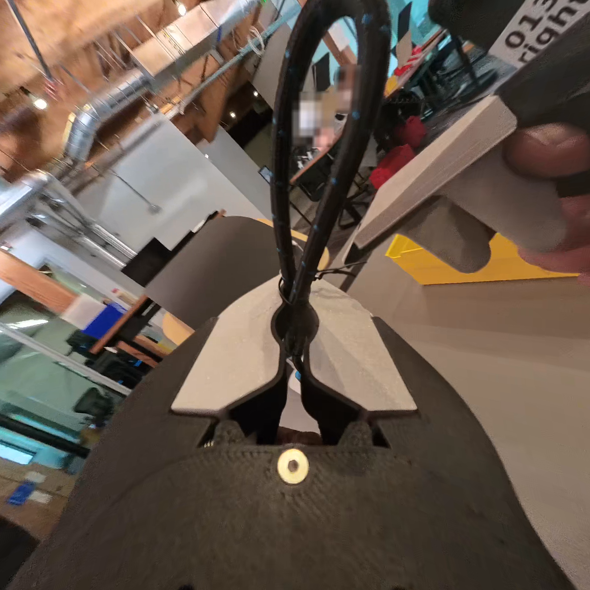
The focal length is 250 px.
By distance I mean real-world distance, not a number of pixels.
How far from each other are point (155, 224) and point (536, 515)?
4967mm

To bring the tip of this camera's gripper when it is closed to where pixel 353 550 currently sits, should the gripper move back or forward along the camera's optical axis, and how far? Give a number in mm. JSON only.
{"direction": "back", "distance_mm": 103}

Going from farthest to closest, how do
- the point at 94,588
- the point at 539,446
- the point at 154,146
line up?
the point at 154,146
the point at 539,446
the point at 94,588

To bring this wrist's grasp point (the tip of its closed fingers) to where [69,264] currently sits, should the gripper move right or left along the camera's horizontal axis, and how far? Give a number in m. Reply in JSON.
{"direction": "left", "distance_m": 2.952}

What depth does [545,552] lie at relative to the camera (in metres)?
0.042

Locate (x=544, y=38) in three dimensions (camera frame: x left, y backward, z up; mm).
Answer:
(-132, -131, 136)

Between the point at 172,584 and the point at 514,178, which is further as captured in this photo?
the point at 514,178

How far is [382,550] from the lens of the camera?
3.9cm

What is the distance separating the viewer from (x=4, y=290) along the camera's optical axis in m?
2.945

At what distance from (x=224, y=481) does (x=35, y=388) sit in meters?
6.082

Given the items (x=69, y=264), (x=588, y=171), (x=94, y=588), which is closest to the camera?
(x=94, y=588)

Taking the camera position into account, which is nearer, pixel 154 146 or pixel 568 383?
pixel 568 383

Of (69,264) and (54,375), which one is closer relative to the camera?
(69,264)

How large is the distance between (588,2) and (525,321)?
312 millimetres

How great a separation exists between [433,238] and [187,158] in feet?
17.614

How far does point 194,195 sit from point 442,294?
4.930 m

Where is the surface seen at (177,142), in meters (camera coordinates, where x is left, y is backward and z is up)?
(2.075, -4.381, 2.695)

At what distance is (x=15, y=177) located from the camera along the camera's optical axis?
2878 millimetres

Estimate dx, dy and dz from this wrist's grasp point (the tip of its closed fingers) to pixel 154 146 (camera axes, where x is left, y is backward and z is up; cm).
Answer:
(239.6, -406.6, 251.6)

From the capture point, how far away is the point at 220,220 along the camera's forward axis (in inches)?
26.63

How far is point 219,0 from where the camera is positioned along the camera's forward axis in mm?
3040

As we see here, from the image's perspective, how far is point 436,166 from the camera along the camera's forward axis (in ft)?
0.289

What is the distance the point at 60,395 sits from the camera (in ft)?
13.970

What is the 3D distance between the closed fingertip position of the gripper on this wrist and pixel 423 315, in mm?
384

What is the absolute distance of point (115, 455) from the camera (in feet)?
0.178

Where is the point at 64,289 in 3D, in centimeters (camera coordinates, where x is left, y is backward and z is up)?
(206.2, -221.3, 5.1)

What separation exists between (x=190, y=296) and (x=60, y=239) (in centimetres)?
443.6
